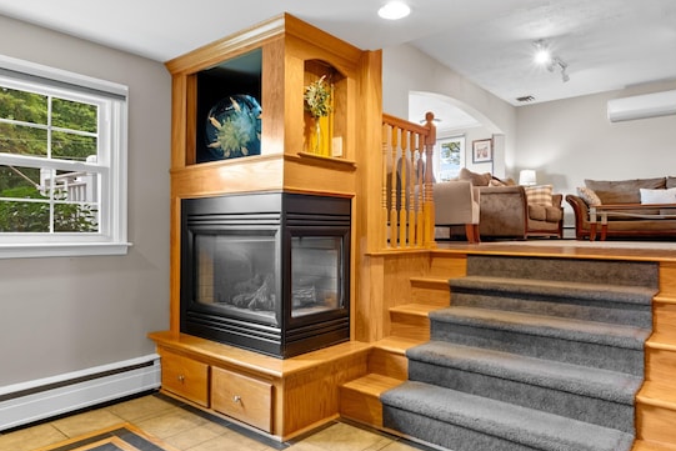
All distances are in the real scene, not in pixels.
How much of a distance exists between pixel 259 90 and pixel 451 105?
3791 mm

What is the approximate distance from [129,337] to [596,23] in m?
4.89

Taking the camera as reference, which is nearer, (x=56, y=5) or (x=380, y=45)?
(x=56, y=5)

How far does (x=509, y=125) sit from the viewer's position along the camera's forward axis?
790 centimetres

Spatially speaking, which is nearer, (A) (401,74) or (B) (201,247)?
(B) (201,247)

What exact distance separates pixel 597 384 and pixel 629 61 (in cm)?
515

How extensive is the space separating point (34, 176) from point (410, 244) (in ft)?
7.68

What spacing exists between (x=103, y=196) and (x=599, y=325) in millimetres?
2922

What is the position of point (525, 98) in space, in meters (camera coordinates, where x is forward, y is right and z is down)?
(7.49, 2.82, -1.92)

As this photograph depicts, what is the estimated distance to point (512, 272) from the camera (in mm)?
3191

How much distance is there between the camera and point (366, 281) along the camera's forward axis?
9.82 ft

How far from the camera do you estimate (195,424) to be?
2620 millimetres

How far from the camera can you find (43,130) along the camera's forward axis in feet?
9.24

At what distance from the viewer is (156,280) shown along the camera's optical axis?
127 inches

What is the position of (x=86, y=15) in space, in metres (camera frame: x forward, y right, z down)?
(2.55, -1.31, -1.09)

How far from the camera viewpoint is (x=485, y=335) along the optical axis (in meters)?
2.77

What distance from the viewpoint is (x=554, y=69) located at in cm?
603

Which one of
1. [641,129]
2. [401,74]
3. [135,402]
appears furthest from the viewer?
[641,129]

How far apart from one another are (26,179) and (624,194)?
6866 millimetres

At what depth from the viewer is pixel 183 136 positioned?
10.6 feet

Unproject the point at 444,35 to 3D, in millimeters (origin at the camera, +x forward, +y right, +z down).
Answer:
(4854, 1039, -1862)

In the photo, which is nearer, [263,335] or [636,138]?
[263,335]

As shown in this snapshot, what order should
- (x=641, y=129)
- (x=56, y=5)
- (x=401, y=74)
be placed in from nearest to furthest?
1. (x=56, y=5)
2. (x=401, y=74)
3. (x=641, y=129)
